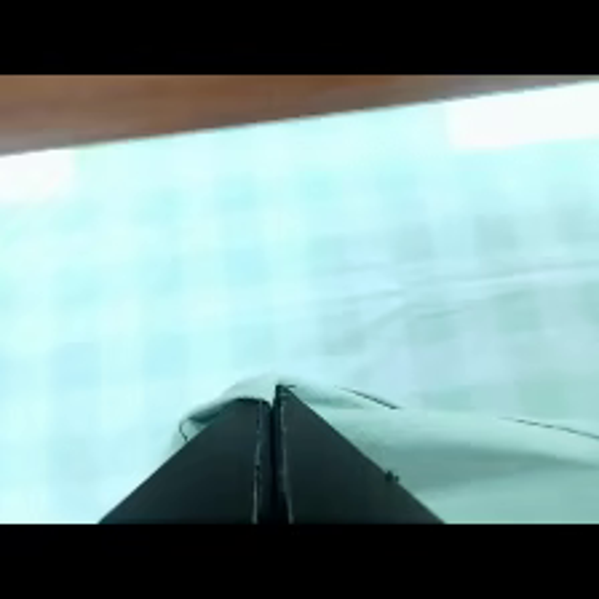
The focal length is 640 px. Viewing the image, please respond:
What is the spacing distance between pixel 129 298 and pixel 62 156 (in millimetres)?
172

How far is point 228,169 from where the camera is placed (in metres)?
0.627

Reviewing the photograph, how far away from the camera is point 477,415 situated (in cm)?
53.0

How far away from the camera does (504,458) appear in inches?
19.84

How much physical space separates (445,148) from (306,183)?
140 millimetres

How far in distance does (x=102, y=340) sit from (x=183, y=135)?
0.732ft

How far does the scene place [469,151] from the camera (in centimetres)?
62.2

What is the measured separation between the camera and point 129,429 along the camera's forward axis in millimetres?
544

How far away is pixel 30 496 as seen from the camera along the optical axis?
529 millimetres

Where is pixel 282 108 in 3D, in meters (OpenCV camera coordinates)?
(0.003, -0.203, 0.645)

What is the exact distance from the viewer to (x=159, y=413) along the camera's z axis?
0.548 m

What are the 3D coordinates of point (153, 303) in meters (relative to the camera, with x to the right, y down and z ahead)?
(-0.114, -0.006, 0.584)

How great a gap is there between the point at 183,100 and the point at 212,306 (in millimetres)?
225

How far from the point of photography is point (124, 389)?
1.827 feet

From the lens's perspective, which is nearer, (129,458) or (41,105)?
(129,458)

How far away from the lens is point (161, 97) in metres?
0.656

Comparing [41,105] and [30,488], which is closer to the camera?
[30,488]

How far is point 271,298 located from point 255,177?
0.409ft

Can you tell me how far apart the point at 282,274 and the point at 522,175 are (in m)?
0.250

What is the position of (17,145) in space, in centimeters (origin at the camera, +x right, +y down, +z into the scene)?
(-26.4, -16.6, 64.8)
